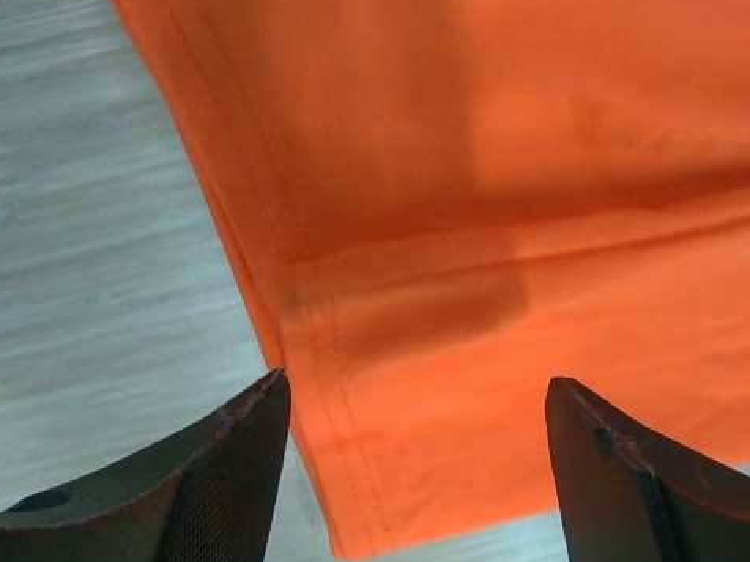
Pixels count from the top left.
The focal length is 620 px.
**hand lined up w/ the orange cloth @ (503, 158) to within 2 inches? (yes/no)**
Yes.

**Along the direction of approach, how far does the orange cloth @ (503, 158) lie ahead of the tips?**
About 5.7 centimetres.

